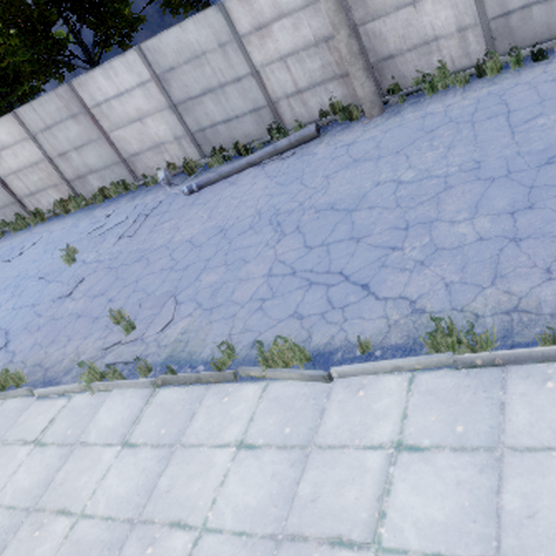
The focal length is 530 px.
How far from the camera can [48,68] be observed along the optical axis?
22254mm

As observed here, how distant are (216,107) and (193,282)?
7278 mm

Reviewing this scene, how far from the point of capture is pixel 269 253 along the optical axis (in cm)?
988

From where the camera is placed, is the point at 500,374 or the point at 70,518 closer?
the point at 500,374

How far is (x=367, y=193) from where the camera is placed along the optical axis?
9.92 meters

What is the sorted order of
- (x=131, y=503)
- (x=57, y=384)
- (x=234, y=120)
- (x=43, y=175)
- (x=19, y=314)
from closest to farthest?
(x=131, y=503)
(x=57, y=384)
(x=19, y=314)
(x=234, y=120)
(x=43, y=175)

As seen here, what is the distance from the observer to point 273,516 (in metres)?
5.35

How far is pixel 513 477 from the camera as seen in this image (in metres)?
4.47

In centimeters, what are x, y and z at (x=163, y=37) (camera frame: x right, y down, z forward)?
(-312, -664, 1475)

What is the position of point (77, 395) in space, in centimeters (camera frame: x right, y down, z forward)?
(-334, 196, 911)

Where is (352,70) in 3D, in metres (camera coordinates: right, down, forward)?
(1.77, -4.87, 12.31)

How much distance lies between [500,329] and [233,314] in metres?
4.38

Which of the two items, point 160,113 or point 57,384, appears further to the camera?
point 160,113

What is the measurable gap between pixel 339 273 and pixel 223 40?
29.4 feet

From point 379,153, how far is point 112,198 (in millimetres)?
10932

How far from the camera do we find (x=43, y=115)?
18.1 meters

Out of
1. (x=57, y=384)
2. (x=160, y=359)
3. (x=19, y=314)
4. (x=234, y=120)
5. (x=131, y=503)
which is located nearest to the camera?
(x=131, y=503)

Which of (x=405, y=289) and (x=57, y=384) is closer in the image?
(x=405, y=289)

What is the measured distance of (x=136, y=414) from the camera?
25.6 feet

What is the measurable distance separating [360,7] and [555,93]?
5.24 m

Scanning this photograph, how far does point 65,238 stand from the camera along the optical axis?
17.4 meters

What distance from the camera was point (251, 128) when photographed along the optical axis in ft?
51.4

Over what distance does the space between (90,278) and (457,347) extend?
1008cm
